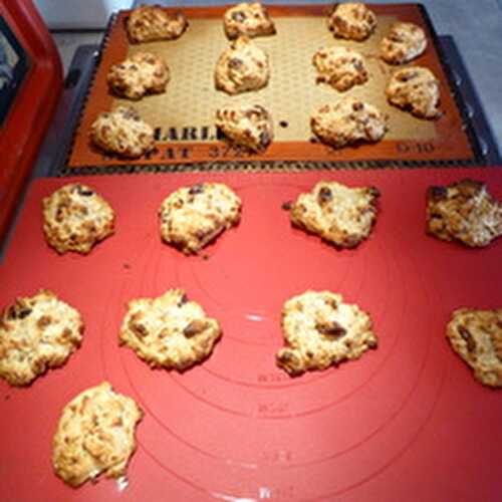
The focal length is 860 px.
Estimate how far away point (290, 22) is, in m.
0.957
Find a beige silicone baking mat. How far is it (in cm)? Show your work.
Position in the image: (277, 95)
Edges: (93, 89), (449, 92)
Apparent span = √((449 - 93)² + (92 - 89)²) = 356 px
Actual span ≈ 36.0 cm
Distance from the camera = focal length × actual span / apparent span = 860 × 36.0 / 356 = 87.0 cm
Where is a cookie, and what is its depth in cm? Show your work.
Position in the image: (95, 436)
Edges: (67, 483), (120, 394)
Apparent span = √((120 - 67)² + (483 - 394)²) = 104 px
Actual span ≈ 7.8 cm
Distance from the camera = focal length × actual span / apparent span = 860 × 7.8 / 104 = 64.5 cm
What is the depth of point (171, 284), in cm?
73.2
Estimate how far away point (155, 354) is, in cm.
68.3
